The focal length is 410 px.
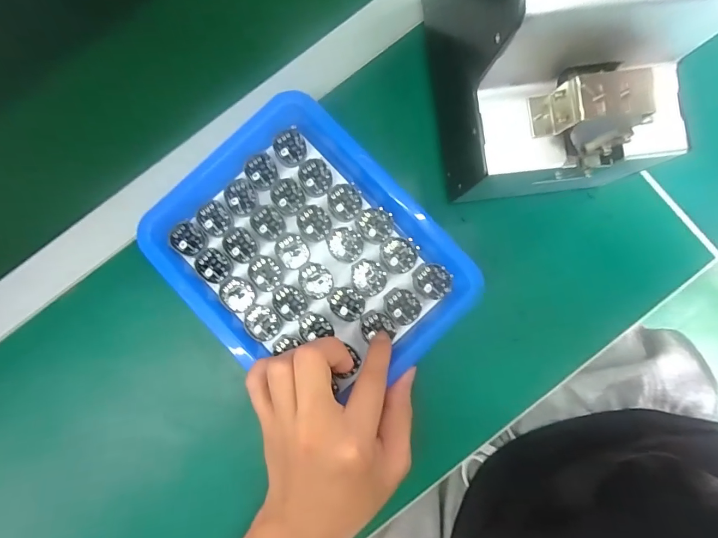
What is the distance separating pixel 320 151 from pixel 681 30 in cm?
22.6

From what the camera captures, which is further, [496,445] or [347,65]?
[496,445]

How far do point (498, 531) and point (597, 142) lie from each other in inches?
12.33

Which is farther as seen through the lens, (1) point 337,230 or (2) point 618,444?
(2) point 618,444

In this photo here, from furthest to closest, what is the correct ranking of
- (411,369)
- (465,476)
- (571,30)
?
(465,476)
(411,369)
(571,30)

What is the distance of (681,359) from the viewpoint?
0.45 metres

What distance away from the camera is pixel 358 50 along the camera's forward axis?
1.129 feet

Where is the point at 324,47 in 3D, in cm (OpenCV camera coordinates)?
(-3.1, -18.9, 34.7)

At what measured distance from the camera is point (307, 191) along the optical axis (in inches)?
12.42

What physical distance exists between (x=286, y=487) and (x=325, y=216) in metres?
0.19

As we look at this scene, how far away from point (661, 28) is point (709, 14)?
19mm

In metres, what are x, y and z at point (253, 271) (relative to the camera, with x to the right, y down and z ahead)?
(-0.082, 0.002, 0.306)

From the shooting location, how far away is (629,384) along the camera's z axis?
424 millimetres

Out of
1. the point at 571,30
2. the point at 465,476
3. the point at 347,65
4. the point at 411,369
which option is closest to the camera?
the point at 571,30

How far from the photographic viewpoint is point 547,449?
403 millimetres

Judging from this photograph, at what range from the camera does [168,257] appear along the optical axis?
0.30 meters

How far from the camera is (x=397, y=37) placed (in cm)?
34.2

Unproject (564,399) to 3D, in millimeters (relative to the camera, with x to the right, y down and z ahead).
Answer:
(200, 129, 426)

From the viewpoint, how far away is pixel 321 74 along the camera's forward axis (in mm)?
341

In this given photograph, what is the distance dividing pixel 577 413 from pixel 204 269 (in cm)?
37.9

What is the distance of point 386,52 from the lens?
34.2 centimetres

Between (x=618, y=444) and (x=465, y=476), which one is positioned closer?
(x=618, y=444)

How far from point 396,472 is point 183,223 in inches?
9.39
